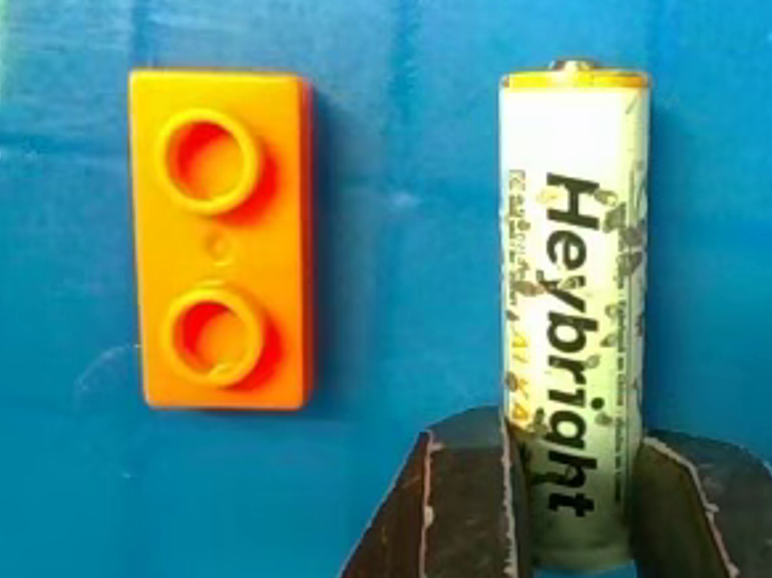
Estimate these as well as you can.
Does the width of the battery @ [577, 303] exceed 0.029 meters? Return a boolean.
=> False
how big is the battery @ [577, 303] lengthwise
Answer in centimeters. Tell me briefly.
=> The overall length of the battery @ [577, 303] works out to 5.2 centimeters.
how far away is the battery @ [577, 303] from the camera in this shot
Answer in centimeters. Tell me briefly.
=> The distance from the camera to the battery @ [577, 303] is 10.5 centimeters.
